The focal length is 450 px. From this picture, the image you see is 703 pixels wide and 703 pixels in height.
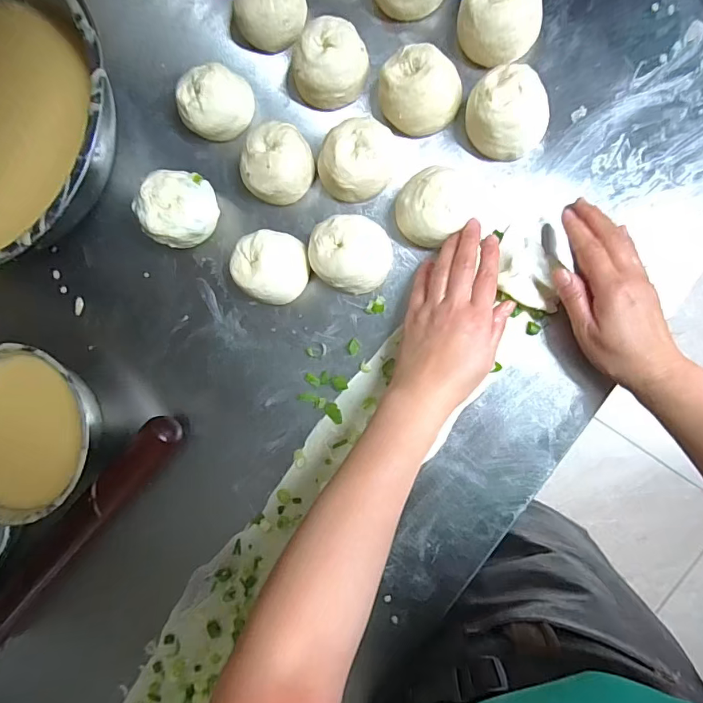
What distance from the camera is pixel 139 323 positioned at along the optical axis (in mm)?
487

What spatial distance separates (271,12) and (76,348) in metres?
0.400

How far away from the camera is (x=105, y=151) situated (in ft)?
1.449

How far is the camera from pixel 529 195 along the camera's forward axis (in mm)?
431

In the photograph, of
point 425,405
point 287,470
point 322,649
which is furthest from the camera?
point 287,470

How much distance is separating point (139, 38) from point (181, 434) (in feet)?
1.448

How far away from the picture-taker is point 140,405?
1.665ft

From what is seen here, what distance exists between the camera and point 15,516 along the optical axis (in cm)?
42.6

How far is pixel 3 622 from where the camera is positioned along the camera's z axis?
476 mm

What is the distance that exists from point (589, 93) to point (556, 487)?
1096 mm

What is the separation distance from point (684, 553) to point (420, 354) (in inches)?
46.18

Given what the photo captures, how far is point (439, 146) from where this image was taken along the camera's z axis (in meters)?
0.436

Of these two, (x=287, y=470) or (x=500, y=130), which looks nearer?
(x=500, y=130)

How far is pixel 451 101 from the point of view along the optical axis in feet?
1.375

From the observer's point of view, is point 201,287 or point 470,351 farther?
point 201,287

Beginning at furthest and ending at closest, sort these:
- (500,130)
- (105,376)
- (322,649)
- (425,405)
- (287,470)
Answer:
(105,376) → (287,470) → (500,130) → (425,405) → (322,649)

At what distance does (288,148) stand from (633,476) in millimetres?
1171

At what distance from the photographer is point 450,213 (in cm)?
40.6

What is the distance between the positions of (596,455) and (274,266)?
110.3 cm

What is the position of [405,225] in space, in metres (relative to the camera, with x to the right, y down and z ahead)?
(0.051, -0.118, 0.423)

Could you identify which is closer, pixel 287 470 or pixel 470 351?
pixel 470 351

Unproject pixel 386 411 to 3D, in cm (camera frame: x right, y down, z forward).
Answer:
(2.8, 4.8, 35.9)

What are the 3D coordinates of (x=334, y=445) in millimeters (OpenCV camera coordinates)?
(-17, 93, 449)
